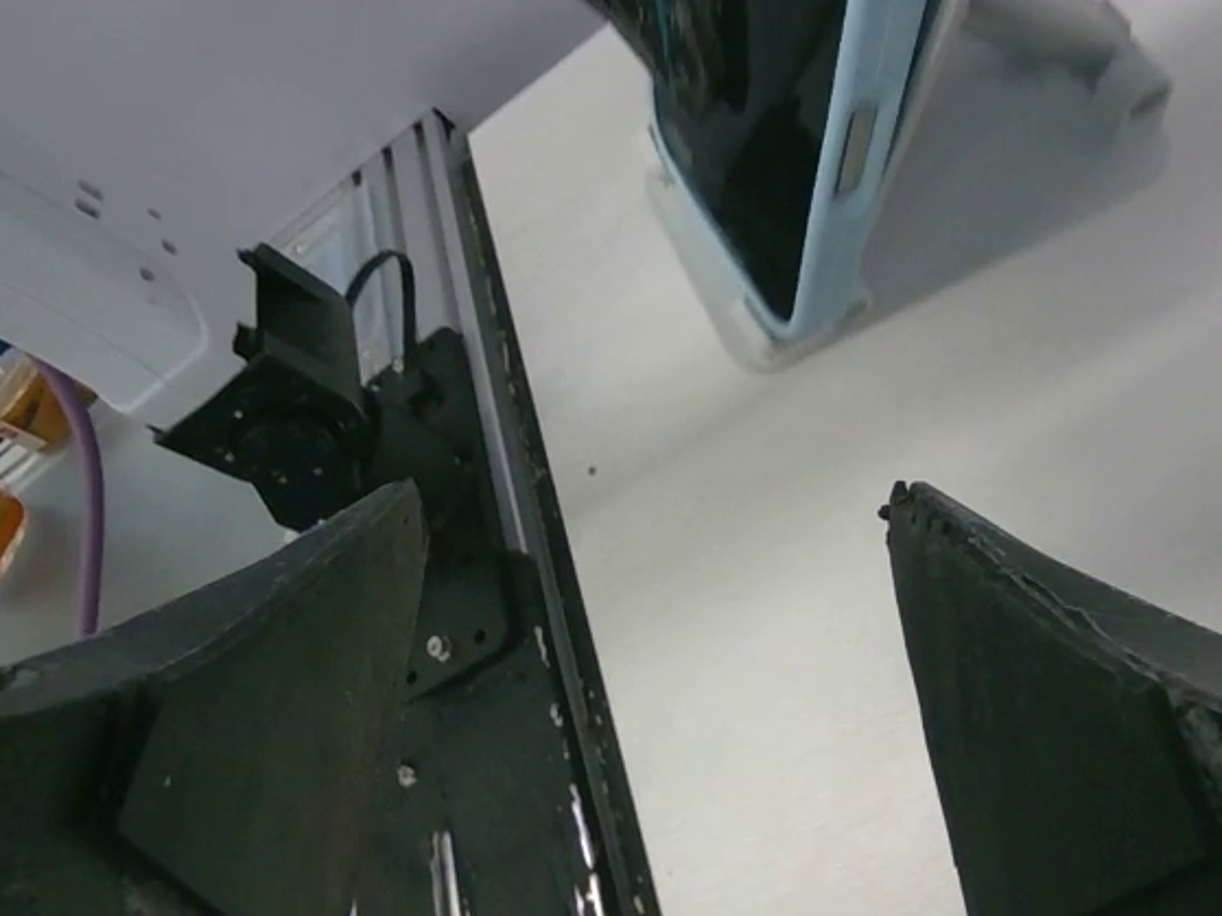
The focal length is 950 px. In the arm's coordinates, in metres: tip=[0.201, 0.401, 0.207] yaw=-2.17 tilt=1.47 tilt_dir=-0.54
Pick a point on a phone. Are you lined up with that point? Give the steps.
Phone: pixel (770, 42)
Spot straight below the gripper: (978, 742)
Gap right in the image ~ 0.034 m (as if seen from straight overhead; perspective puts the point's pixel left of the landing spot)
Gap up in the image ~ 0.067 m
Image right, in the arm's axes = (cos(yaw), sin(yaw)) = (cos(-2.17), sin(-2.17)) = (-0.564, -0.826)
Image up, in the arm's axes = (-sin(yaw), cos(yaw)) = (0.826, -0.564)
Move = gap right * image right + gap up * image up = 0.034 * (-0.564, -0.826) + 0.067 * (0.826, -0.564) = (0.036, -0.066) m
New position = tip + move = (0.201, 0.401) + (0.036, -0.066) = (0.237, 0.335) m
Distance to move = sqrt(0.036**2 + (-0.066)**2) = 0.075 m
Lined up (within 0.02 m)? 0.075 >= 0.02, so no
